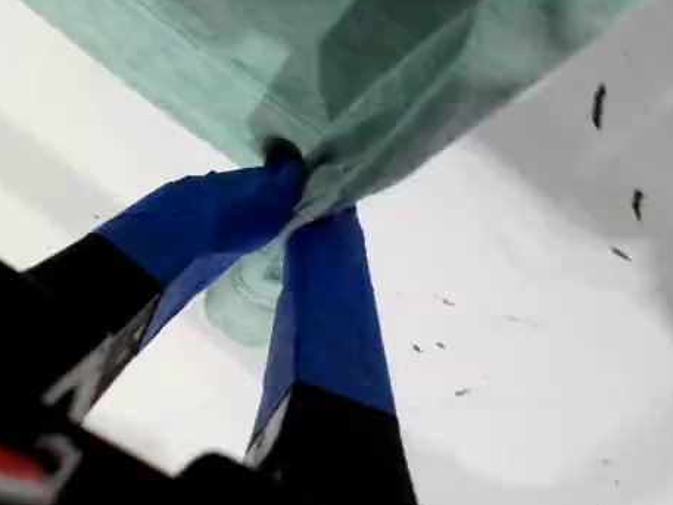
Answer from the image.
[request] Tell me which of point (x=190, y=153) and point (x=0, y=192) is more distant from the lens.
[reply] point (x=0, y=192)
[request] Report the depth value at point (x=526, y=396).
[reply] about 0.267 metres
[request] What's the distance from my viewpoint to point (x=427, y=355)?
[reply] about 0.267 metres
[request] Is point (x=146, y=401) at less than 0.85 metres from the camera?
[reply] yes
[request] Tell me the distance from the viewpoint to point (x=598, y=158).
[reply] about 0.197 metres
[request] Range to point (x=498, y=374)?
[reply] about 0.264 metres
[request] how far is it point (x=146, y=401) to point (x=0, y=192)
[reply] about 0.123 metres
